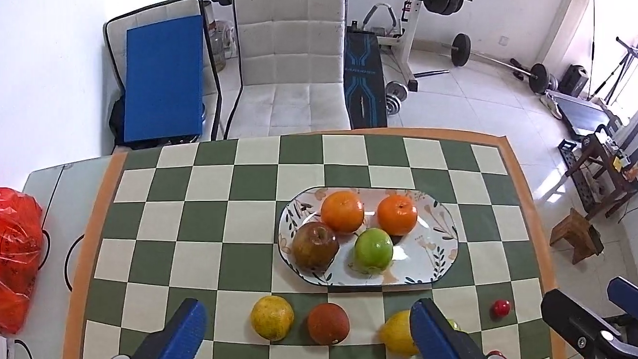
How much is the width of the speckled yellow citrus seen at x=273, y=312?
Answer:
About 5.3 cm.
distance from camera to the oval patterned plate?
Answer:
I'd say 42.9 cm.
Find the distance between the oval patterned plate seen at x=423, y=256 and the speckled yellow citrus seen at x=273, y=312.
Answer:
24.2 cm
